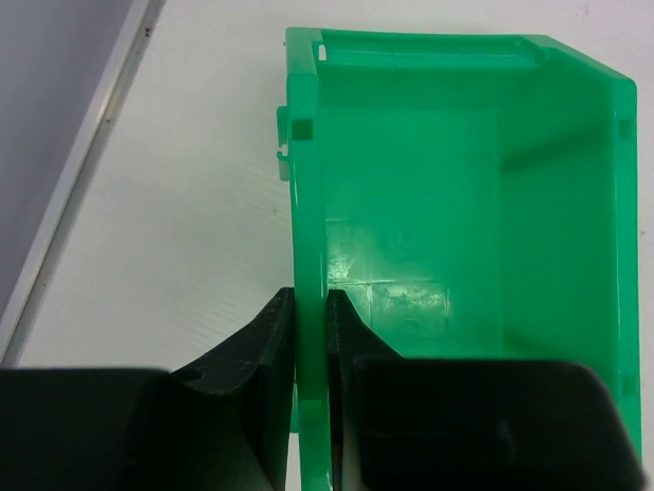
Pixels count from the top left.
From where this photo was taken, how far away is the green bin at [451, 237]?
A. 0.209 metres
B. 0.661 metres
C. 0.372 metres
A.
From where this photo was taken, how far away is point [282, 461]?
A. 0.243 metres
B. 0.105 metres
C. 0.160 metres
B.
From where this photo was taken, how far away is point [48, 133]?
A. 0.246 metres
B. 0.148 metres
A.
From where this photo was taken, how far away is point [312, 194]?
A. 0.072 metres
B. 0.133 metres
B.
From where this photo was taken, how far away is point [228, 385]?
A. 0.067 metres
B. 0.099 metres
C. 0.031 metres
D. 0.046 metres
A.
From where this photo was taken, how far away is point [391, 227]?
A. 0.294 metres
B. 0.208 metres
B.
